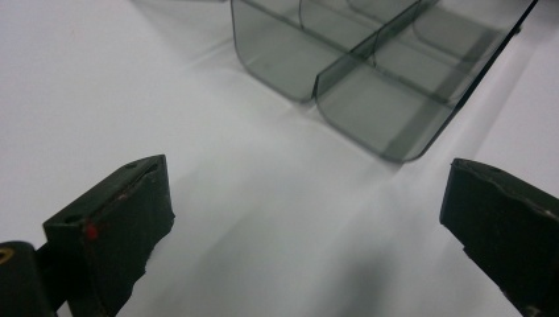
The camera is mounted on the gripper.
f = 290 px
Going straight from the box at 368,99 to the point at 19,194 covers 0.180 m.
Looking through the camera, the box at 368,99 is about 0.169 m away.
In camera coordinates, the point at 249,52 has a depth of 0.189 m.
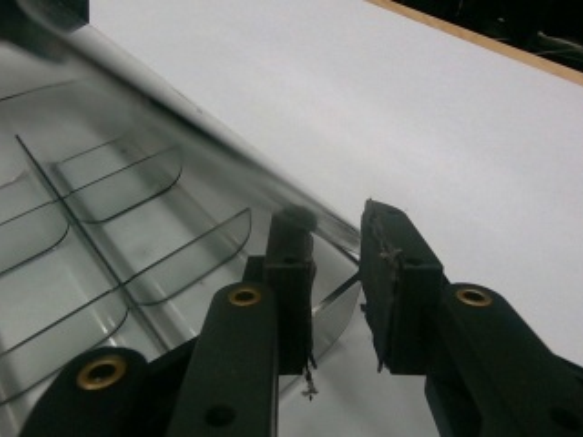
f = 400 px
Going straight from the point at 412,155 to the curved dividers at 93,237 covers 0.182 m.
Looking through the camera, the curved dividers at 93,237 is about 0.189 m away.
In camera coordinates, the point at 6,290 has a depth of 0.170 m.
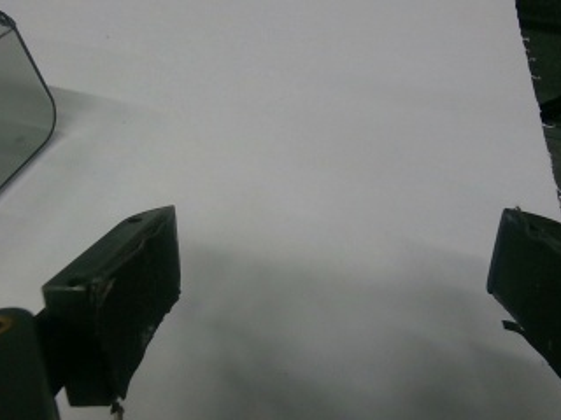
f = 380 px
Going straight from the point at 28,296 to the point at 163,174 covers 0.063 m.
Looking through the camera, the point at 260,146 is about 0.169 m away.
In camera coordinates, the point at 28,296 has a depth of 0.124 m.
